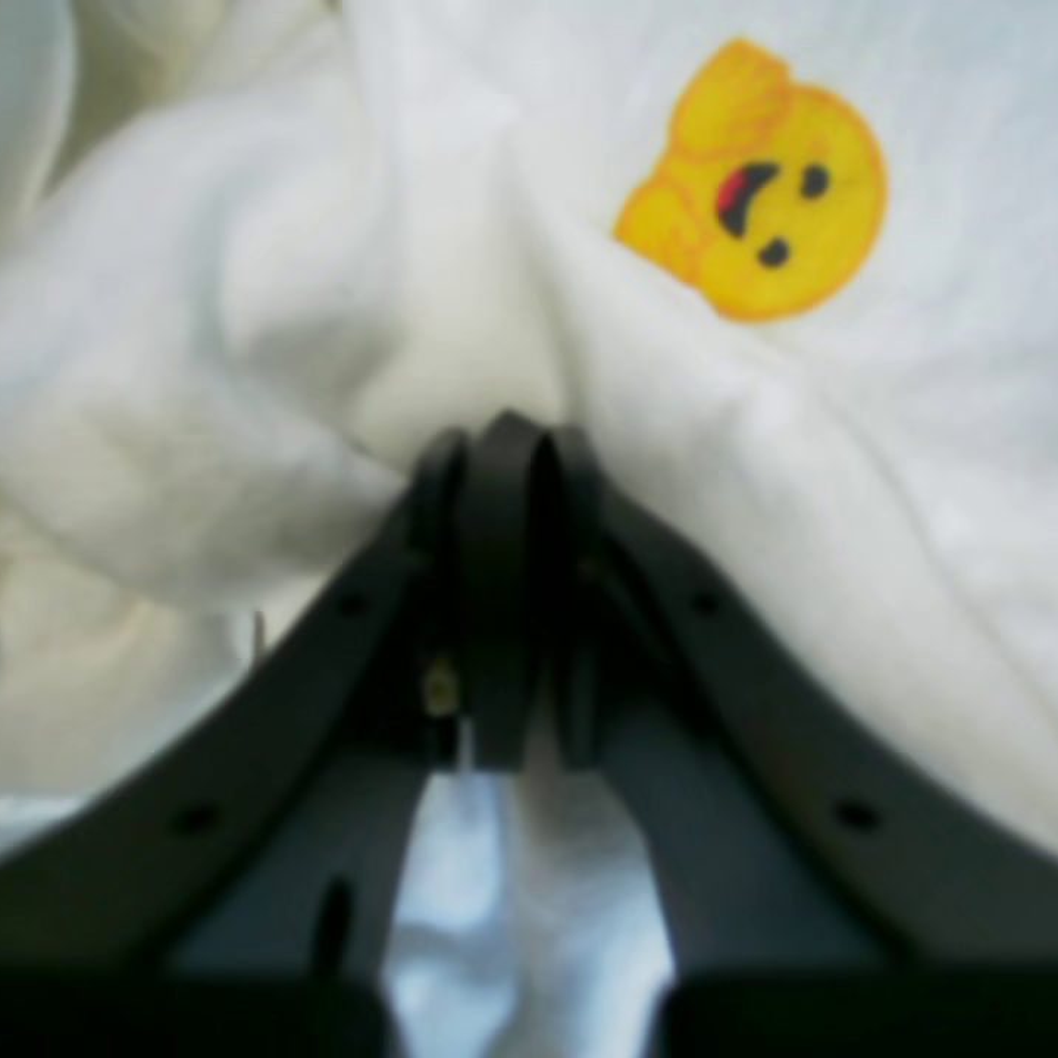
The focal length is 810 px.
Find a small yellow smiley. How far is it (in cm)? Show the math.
Location: (756, 207)
Opposite edges: (668, 130), (862, 261)
Span in the image = √((862 − 668)² + (261 − 130)²) = 234 px
True span ≈ 3.3 cm
Distance = focal length × true span / span in the image = 810 × 3.3 / 234 = 11.4 cm
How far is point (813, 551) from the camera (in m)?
0.112
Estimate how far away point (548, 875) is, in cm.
11.9
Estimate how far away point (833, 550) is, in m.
0.112
